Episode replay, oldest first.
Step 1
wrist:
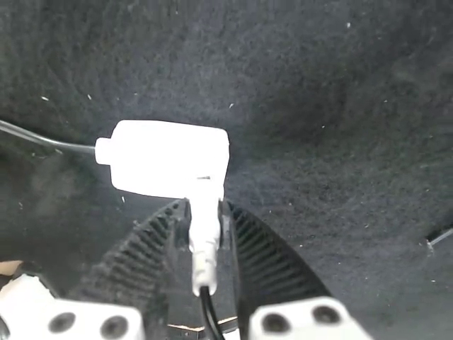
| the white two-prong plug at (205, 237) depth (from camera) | 5 inches |
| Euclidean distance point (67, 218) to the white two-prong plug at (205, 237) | 4 inches |
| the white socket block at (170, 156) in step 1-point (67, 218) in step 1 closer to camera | The white socket block at (170, 156) in step 1 |
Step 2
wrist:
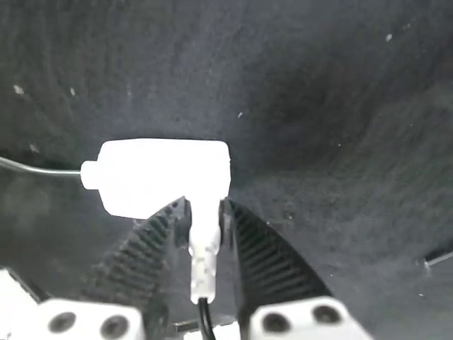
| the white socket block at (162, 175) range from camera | 5 inches |
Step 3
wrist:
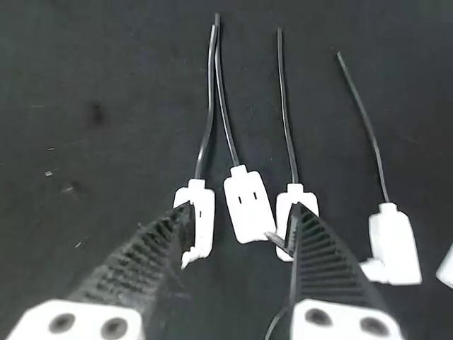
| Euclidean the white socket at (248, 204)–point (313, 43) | 6 inches |
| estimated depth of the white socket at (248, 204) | 9 inches |
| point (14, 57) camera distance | 11 inches |
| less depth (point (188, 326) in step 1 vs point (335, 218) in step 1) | Point (335, 218) in step 1 |
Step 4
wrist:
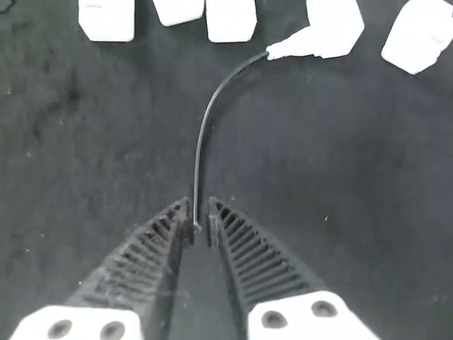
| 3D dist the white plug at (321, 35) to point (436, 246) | 6 inches |
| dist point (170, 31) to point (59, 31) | 3 inches |
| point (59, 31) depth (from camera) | 8 inches |
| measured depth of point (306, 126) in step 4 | 8 inches |
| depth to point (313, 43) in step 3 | 10 inches |
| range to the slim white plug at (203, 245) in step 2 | 5 inches |
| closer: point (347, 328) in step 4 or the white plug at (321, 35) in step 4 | Point (347, 328) in step 4 |
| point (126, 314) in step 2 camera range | 3 inches |
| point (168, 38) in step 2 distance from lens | 4 inches |
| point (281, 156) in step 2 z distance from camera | 5 inches |
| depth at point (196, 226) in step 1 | 5 inches |
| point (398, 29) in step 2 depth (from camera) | 4 inches |
